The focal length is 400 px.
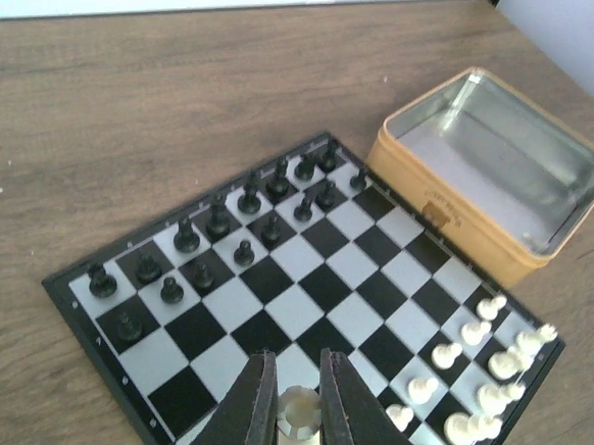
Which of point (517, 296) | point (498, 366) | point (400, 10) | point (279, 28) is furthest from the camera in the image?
point (400, 10)

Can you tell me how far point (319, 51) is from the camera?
510 mm

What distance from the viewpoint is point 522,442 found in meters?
0.281

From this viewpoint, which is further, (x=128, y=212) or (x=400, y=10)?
(x=400, y=10)

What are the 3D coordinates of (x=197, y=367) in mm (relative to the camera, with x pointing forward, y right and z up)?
(256, -64, -94)

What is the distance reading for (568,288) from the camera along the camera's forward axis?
0.368 meters

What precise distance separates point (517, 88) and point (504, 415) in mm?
446

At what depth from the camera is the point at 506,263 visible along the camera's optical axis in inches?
12.90

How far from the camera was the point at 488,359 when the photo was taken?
0.967 ft

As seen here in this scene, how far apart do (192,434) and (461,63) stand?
0.555 m

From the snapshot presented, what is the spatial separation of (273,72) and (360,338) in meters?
0.324

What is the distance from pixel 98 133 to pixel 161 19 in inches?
7.98

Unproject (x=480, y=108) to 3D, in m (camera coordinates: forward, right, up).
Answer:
(0.467, 0.214, 0.133)

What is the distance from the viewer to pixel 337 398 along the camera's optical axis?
0.069 meters

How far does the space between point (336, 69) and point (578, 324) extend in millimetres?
372

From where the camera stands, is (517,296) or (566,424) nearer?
(566,424)

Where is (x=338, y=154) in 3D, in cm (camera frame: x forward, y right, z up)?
(38.8, 4.0, 6.5)

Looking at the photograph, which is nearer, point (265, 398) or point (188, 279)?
point (265, 398)

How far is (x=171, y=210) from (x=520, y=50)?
1.903 feet

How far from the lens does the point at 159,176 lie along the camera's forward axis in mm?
357

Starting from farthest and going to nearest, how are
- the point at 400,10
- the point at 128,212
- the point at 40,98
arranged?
1. the point at 400,10
2. the point at 40,98
3. the point at 128,212

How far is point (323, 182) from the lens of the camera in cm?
36.4

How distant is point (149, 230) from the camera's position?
1.003 feet
